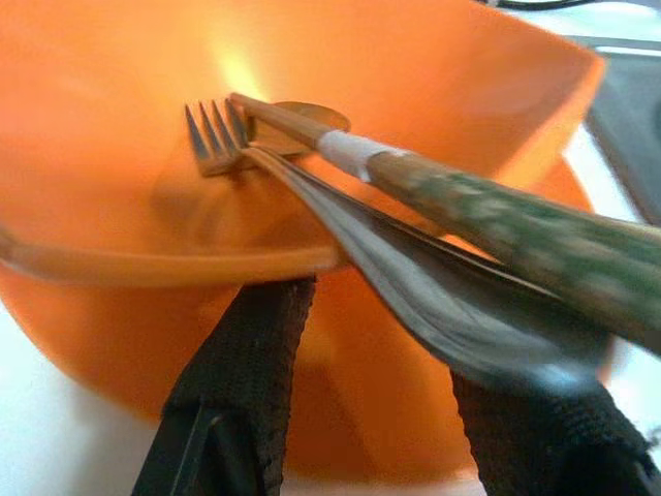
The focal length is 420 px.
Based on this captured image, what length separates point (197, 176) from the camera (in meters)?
0.17

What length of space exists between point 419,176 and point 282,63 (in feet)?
0.47

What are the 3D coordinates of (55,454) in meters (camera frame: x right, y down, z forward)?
(-0.071, 0.051, 0.106)

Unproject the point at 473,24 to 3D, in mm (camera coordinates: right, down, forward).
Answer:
(55, -92, 165)

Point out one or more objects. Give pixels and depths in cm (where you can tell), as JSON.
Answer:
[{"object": "fork", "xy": [222, 140], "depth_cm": 17.4}, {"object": "wooden-handled utensil", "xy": [454, 202]}]

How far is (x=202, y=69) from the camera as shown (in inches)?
7.07

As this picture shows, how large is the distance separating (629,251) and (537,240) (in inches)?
0.44

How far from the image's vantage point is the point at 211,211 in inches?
6.41

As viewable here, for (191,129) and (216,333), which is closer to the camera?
(216,333)

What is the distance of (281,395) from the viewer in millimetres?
68

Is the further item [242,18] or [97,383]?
[242,18]

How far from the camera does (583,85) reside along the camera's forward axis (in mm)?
123

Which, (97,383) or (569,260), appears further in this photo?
(97,383)

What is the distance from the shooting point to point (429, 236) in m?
0.07

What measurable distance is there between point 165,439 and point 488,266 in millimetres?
52

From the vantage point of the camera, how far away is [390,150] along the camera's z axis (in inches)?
3.31

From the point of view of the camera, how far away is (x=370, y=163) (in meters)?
0.08

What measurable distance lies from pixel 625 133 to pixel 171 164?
0.24 meters
